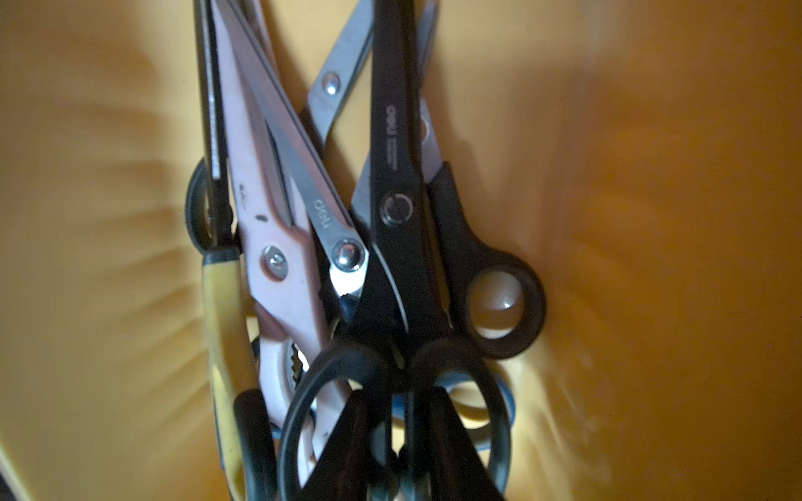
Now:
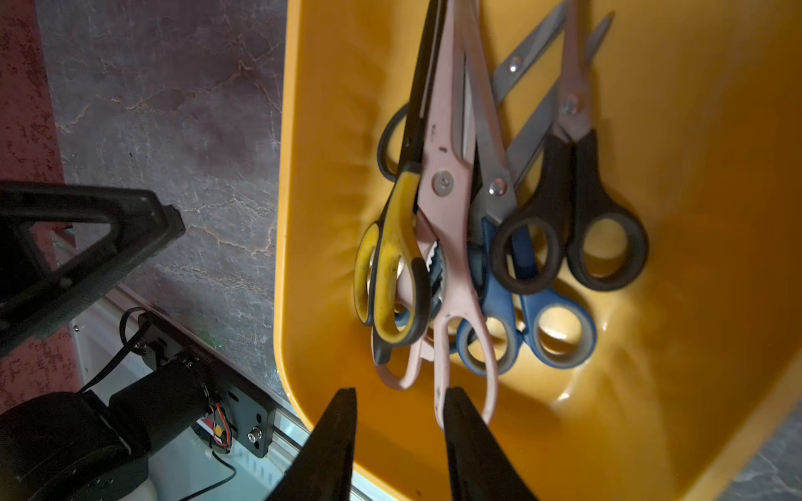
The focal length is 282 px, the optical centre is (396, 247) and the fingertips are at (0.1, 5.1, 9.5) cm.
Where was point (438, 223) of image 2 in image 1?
[283, 317]
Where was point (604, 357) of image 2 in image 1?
[528, 423]
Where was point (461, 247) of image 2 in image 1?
[319, 344]
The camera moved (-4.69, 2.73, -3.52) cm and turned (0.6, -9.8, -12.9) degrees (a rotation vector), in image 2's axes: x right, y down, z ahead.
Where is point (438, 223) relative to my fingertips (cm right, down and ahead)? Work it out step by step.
Match in image 1: (283, 317)
Lens distortion: small
Without the rotation = (283, 317) rotated by (-0.6, 9.8, 12.9) degrees = (323, 296)
Disparity in x = 323 − 438 = -115 px
Pixels from centre = 323 − 396 = -73 px
Depth = (focal length × move right − pixels from centre × move ahead) ÷ disparity = (282 × (-4.69) − (-73) × (-3.52)) ÷ (-115) = (-1322.58 − 256.96) ÷ (-115) = -1579.54 ÷ (-115) = 13.7 cm
Right of the camera = (x − centre x) × depth ÷ focal length = (438 − 396) × 13.7 ÷ 282 = 2.0 cm
Down from the camera = (y − centre y) × depth ÷ focal length = (223 − 247) × 13.7 ÷ 282 = -1.2 cm
From the fingertips = (right, down, depth) − fingertips = (2.0, -1.2, 13.7) − (0.1, 5.1, 9.5) = (1.9, -6.3, 4.2) cm
Would closing now pinch that exact spot? no
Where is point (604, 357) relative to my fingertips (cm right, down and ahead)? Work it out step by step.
Match in image 1: (528, 423)
Lens distortion: small
Without the rotation = (528, 423) rotated by (-0.6, 9.8, 12.9) degrees = (544, 476)
Disparity in y = 476 − 357 = 119 px
Pixels from centre = 476 − 247 = 229 px
Depth = (focal length × move down − pixels from centre × move ahead) ÷ disparity = (282 × 2.73 − 229 × (-3.52)) ÷ 119 = (769.86 − (-806.08)) ÷ 119 = 1575.94 ÷ 119 = 13.2 cm
Right of the camera ≈ 9.8 cm
Down from the camera ≈ 4.9 cm
From the fingertips = (right, down, depth) − fingertips = (9.8, 4.9, 13.2) − (0.1, 5.1, 9.5) = (9.7, -0.2, 3.7) cm
Would closing now pinch that exact spot? no
